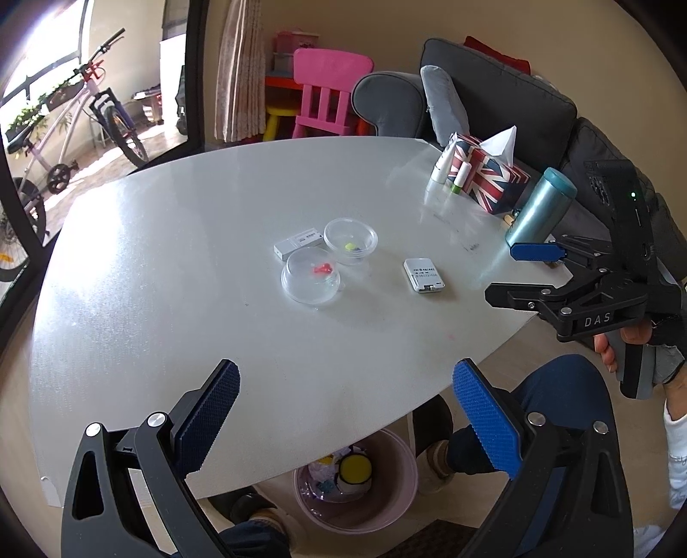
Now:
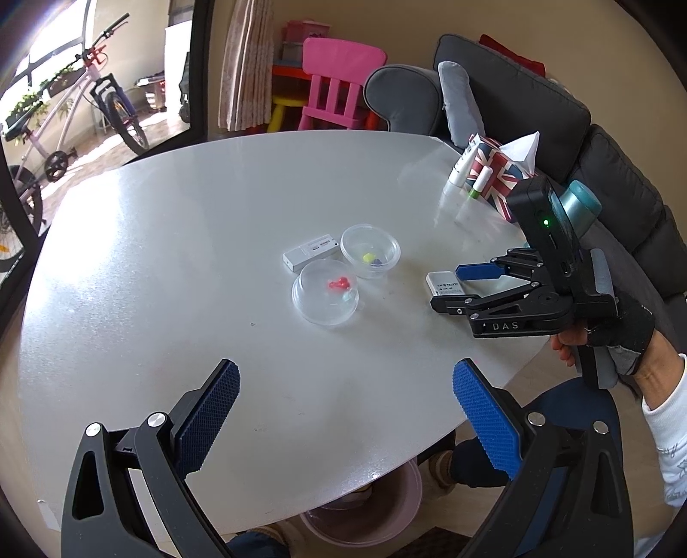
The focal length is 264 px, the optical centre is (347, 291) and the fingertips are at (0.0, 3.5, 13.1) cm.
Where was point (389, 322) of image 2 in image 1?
[368, 301]
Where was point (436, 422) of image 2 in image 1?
[414, 393]
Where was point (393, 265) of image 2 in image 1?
[371, 251]
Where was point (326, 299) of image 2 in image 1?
[312, 281]
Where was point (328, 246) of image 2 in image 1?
[313, 238]
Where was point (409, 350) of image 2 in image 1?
[387, 327]
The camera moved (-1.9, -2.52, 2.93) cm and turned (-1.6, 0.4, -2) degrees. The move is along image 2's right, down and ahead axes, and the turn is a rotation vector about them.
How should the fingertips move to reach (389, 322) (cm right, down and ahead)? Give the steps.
Match in image 1: (368, 301)
Lens distortion: small
Corrected for the turn = (368, 301) rotated by (1.6, -0.4, 2) degrees = (366, 294)
Parallax in y = 294 − 322 = -28 px
Pixels from centre = 294 − 291 = 3 px
Depth = (focal length × move down − pixels from centre × move ahead) ÷ parallax = (264 × (-2.52) − 3 × 2.93) ÷ (-28) = (-665.28 − 8.79) ÷ (-28) = -674.07 ÷ (-28) = 24.1 cm
Right of the camera = (x − centre x) × depth ÷ focal length = (389 − 347) × 24.1 ÷ 264 = 3.8 cm
Down from the camera = (y − centre y) × depth ÷ focal length = (322 − 291) × 24.1 ÷ 264 = 2.8 cm
From the fingertips = (right, down, depth) − fingertips = (3.8, 2.8, 24.1) − (0.0, 3.5, 13.1) = (3.8, -0.7, 11.0) cm
Is that point where the fingertips would close? no
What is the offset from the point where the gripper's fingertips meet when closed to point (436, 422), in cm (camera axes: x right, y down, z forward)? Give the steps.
Match in image 1: (414, 393)
Lens distortion: too large to triangulate
Depth ≈ 19.1 cm
Right of the camera ≈ 7.4 cm
Down from the camera ≈ 10.8 cm
From the fingertips = (right, down, depth) − fingertips = (7.4, 10.8, 19.1) − (0.0, 3.5, 13.1) = (7.4, 7.3, 6.0) cm
Is that point where the fingertips would close? no
